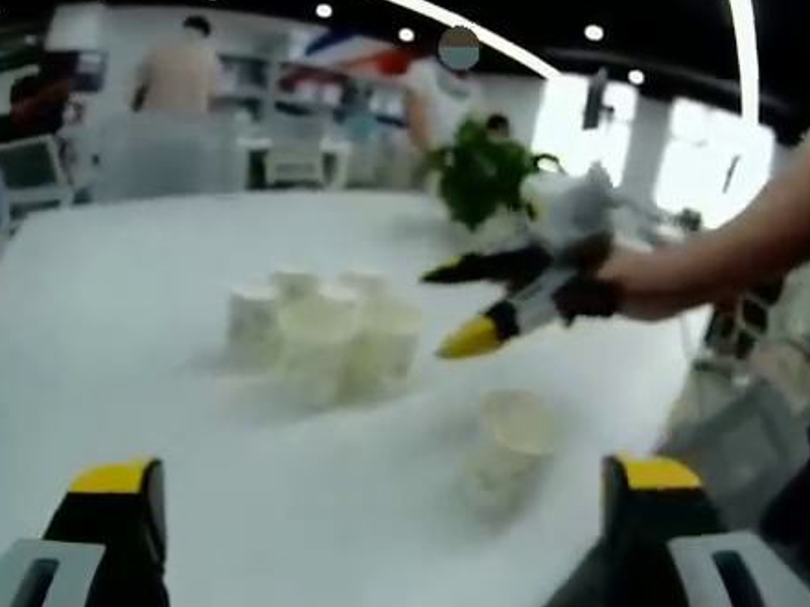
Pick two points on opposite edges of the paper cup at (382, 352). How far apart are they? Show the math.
Actual size ≈ 10.6 cm
Opposite edges: (372, 394), (397, 296)
Size in the image = √((397 − 372)² + (394 − 296)²) = 101 px
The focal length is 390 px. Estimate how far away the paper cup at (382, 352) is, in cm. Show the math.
Distance = focal length × actual size ÷ size in the image = 390 × 10.6 ÷ 101 = 40.9 cm
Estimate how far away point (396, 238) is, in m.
0.920
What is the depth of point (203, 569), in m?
0.191
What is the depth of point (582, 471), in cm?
31.5
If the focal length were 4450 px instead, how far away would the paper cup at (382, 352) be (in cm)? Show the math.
Distance = focal length × actual size ÷ size in the image = 4450 × 10.6 ÷ 101 = 467.0 cm
